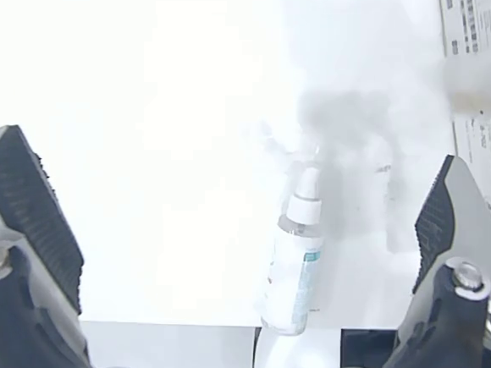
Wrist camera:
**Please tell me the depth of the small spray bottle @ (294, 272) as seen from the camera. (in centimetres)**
32.0 cm.

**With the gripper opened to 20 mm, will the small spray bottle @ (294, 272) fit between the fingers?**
No.

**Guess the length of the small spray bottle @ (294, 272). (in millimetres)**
141 mm.

